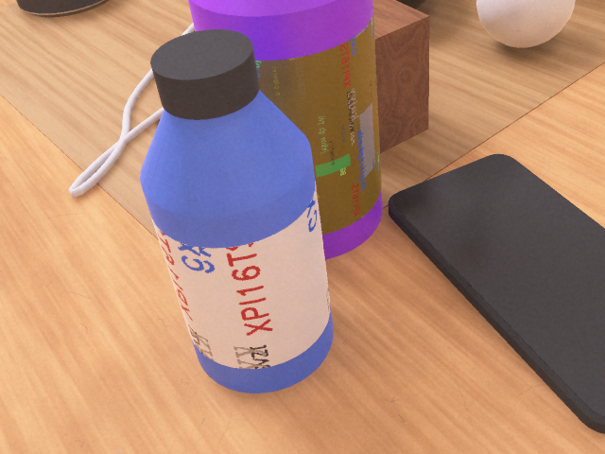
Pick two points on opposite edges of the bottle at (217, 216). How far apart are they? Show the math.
Actual size ≈ 5.4 cm
Edge pixels: (156, 235), (314, 186)
Size in pixels = √((314 - 156)² + (235 - 186)²) = 165 px
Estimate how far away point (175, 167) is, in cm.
21.1
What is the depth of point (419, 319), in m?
0.287
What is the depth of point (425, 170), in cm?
35.8
